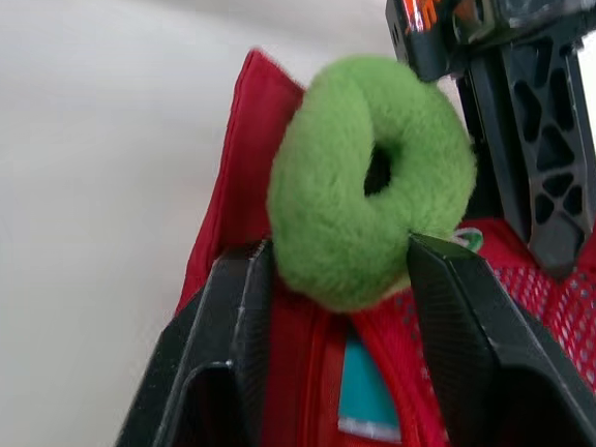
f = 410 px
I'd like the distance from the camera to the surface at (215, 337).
2.4 in

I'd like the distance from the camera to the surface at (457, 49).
4.0 in

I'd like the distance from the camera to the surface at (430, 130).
3.9 in

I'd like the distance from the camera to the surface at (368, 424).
3.9 in

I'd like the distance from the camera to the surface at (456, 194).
3.9 in

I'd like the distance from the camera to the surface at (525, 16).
3.4 in

